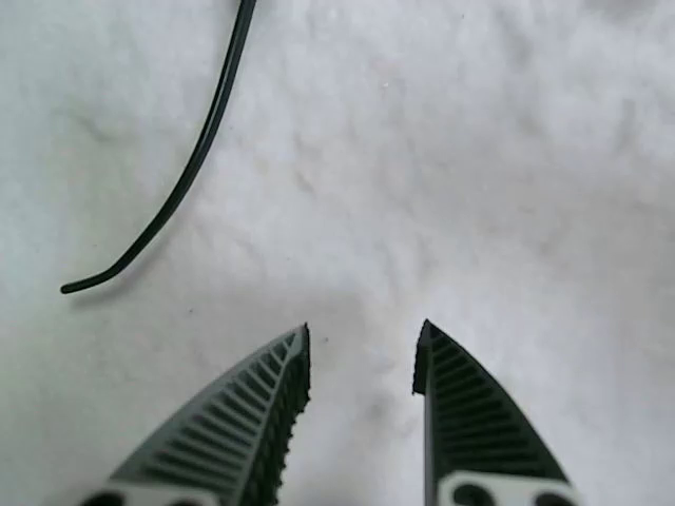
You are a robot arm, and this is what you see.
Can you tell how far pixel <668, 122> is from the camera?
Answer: approximately 12.4 cm
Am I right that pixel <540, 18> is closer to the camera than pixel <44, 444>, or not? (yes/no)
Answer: yes
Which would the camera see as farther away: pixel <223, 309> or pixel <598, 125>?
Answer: pixel <223, 309>
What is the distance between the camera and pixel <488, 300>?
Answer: approximately 13.6 cm
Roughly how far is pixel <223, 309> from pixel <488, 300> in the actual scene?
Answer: approximately 7.9 cm
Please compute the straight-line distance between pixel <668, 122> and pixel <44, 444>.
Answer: approximately 21.4 cm
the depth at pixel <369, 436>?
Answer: approximately 14.5 cm
